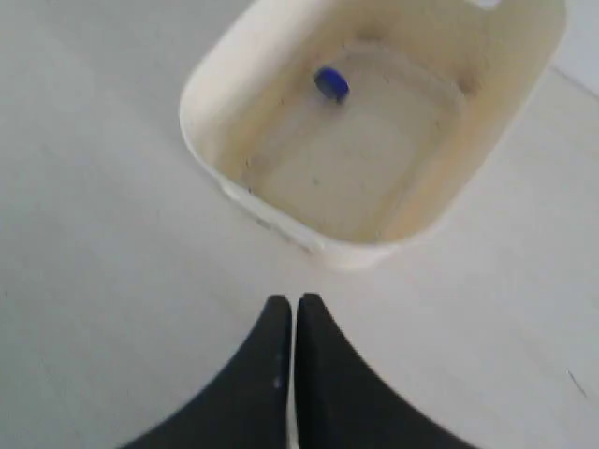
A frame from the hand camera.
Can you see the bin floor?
Yes.
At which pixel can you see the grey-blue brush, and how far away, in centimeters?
There isn't a grey-blue brush in this view.
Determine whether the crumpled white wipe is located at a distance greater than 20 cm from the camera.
I can't see the crumpled white wipe here.
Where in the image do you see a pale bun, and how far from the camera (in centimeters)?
I don't see the pale bun anywhere in the frame.
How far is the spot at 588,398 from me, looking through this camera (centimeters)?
35.8 cm.
